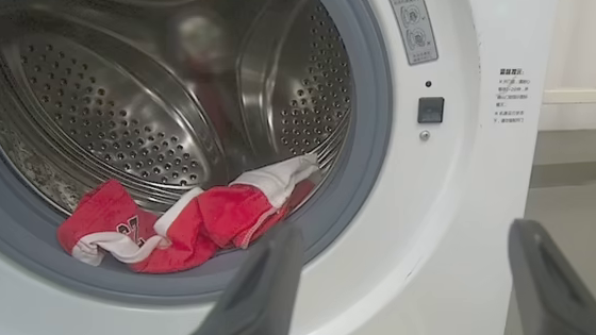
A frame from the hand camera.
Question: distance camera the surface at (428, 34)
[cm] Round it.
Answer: 39cm

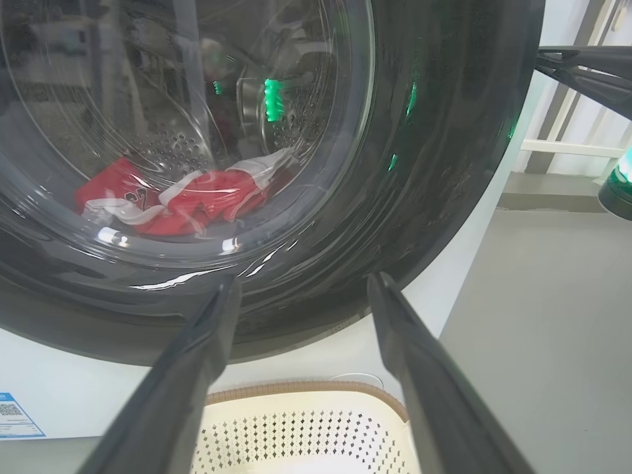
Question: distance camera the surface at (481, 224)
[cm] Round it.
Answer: 32cm

